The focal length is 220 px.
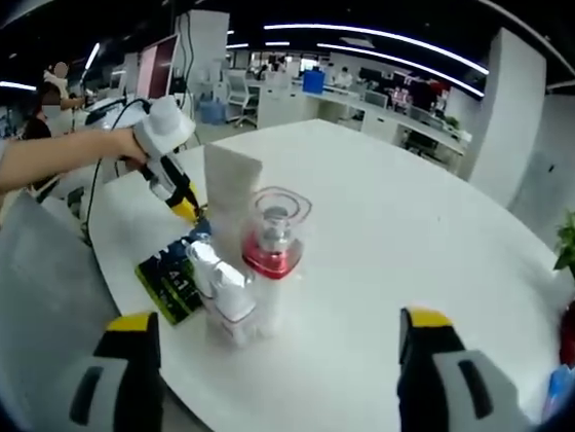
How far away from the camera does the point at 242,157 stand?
0.135 metres

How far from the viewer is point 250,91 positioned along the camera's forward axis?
9.641 feet

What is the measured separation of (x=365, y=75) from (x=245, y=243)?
5.268m

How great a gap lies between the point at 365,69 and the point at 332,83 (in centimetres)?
96.4

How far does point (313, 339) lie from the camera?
21.6 centimetres

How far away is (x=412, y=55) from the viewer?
130.91 inches

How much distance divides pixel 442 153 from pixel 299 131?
8.999ft

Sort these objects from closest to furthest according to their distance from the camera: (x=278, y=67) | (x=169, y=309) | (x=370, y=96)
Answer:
1. (x=169, y=309)
2. (x=370, y=96)
3. (x=278, y=67)

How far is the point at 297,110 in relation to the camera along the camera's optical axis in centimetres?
253.1

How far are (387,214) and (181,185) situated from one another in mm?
418

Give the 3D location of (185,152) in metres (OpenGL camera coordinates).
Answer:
(-0.307, 0.192, -0.581)

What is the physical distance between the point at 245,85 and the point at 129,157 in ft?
10.611

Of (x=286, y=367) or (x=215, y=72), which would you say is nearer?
(x=286, y=367)

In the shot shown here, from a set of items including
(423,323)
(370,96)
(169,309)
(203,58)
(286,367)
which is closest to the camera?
(423,323)

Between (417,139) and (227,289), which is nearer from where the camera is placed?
(227,289)

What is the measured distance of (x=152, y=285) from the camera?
0.236 metres

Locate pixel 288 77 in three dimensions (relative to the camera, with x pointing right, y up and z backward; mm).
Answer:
(24, 1961, -2618)

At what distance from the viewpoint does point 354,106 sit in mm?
2172

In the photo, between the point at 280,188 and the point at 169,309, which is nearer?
the point at 169,309

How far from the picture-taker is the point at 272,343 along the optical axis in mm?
208

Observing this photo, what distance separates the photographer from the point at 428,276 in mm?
307

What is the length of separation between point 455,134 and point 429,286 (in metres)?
4.538

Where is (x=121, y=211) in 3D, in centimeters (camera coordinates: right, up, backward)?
(-33.3, 1.0, -34.2)
